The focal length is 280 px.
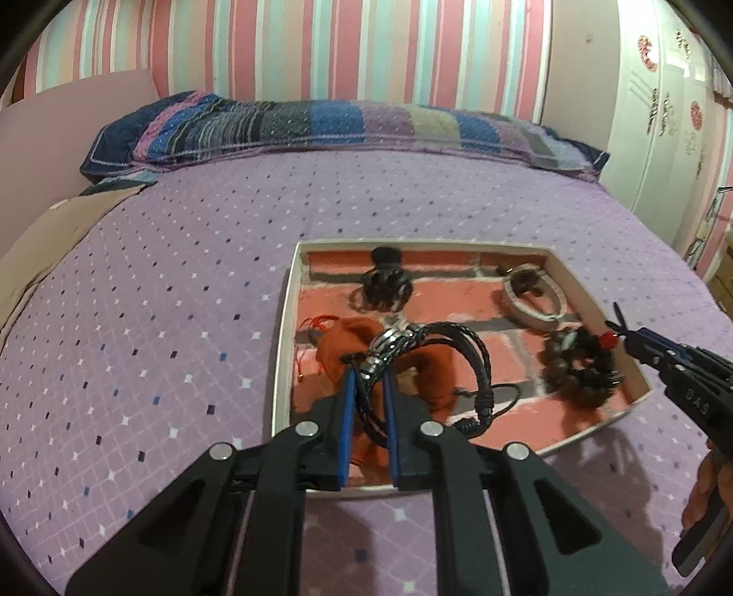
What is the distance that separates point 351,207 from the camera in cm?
43.6

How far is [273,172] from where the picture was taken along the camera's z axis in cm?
59.9

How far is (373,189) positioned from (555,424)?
479mm

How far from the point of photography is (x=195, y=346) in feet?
0.72

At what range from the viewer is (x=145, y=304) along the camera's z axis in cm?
25.5

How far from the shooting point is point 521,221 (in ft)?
1.49

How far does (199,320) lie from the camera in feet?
0.81

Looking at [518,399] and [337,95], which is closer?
[518,399]

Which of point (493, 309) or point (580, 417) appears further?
point (493, 309)

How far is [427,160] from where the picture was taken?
2.380ft

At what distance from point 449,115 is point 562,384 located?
3.125 ft

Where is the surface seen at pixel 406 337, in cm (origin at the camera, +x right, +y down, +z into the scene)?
(1.8, 1.7, 13.0)

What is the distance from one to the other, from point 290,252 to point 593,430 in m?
0.36

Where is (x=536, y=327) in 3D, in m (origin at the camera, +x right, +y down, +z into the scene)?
(0.172, 0.027, 0.250)

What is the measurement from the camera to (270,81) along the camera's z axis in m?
1.06

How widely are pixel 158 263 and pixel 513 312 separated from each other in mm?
448

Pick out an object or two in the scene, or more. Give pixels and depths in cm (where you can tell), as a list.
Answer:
- shallow white tray [282,349]: 19.1 cm
- bed [183,284]: 28.4 cm
- white bangle [534,300]
- dark bead bracelet [580,367]
- striped pillow [321,124]: 74.0 cm
- black braided leather bracelet [463,353]

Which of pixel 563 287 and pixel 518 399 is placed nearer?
pixel 518 399
